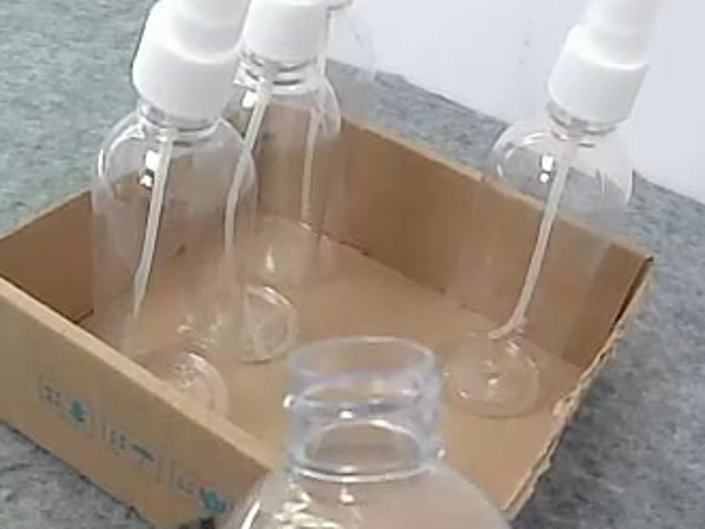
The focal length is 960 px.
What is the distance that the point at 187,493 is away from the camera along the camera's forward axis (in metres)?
0.239

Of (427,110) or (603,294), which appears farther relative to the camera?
(427,110)

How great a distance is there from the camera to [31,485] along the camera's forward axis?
260 millimetres

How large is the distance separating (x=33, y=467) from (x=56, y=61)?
0.243 meters

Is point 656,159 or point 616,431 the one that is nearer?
point 616,431

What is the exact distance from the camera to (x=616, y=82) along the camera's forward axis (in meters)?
0.268

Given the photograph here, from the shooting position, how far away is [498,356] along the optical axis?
319mm

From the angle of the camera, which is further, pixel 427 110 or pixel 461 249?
pixel 427 110

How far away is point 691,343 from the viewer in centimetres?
35.6

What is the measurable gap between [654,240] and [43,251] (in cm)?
25.4

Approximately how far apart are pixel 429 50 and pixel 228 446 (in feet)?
1.080

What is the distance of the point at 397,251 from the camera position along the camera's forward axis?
36.8cm

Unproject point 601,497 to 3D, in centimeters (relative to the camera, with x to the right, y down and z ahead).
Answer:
(7.5, 7.0, 28.6)

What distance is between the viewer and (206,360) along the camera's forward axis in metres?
0.309

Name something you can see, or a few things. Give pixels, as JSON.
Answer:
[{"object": "uncapped bottle", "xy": [367, 527]}]

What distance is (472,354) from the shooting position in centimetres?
33.7

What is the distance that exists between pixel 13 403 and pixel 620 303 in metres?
0.193

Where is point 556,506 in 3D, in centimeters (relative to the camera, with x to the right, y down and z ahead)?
(6.0, 7.2, 28.1)
